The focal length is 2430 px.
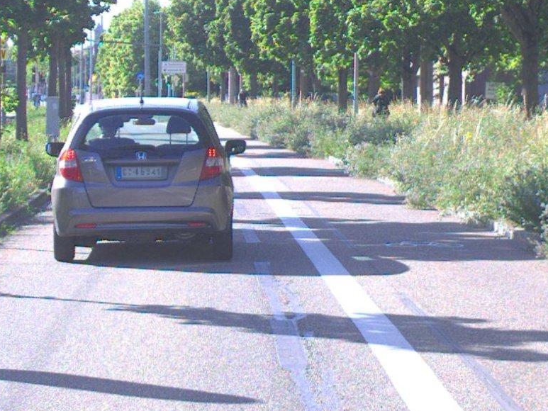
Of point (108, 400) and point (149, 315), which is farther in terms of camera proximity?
point (149, 315)

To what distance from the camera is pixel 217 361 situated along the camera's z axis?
14.0 metres

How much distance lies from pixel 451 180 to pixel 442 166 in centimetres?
438

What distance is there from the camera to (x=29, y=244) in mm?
24999

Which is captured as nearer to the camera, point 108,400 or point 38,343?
point 108,400

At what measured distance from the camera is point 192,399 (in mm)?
12248

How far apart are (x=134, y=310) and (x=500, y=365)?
4.29 m

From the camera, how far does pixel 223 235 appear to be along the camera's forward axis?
70.6 feet

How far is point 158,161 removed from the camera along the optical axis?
70.0 feet

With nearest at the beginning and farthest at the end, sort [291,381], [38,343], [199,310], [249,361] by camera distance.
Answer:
1. [291,381]
2. [249,361]
3. [38,343]
4. [199,310]

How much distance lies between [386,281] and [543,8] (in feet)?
161

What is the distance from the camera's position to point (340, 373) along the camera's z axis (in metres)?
13.5

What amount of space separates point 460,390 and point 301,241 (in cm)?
1303

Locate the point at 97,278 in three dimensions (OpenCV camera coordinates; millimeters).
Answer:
(-1490, 614, 20521)

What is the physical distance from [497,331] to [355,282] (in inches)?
165

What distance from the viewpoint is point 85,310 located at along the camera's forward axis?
1740cm

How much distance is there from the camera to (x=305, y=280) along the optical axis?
66.5 feet

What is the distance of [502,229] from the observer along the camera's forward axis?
2742 centimetres

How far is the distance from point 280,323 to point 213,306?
4.28 ft

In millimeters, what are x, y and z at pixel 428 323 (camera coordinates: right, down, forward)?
(1036, 786, 16373)

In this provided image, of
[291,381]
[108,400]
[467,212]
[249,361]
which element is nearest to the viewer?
[108,400]

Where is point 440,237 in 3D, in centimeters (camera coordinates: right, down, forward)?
(179, 33, 2606)

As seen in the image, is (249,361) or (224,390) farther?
(249,361)
